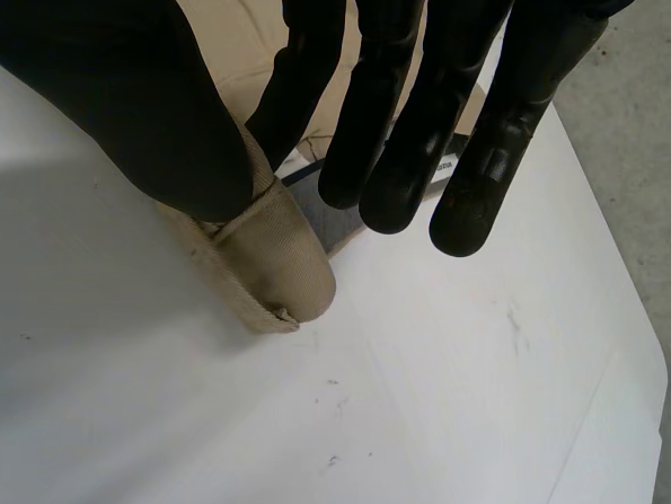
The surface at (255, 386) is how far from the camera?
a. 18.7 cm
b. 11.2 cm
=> a
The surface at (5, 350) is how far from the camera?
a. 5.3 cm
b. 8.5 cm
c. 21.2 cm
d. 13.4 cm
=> d
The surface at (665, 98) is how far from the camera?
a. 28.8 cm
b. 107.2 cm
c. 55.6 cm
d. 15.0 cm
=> c
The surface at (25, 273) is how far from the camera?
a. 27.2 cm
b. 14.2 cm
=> b
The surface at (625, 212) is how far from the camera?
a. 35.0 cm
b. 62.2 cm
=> b
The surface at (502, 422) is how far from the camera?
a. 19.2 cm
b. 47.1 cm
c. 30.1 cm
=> c
